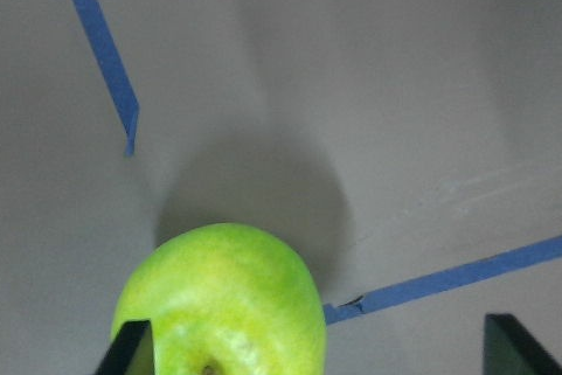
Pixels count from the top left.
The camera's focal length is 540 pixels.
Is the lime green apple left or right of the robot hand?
left
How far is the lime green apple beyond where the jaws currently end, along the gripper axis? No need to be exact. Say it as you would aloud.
one inch
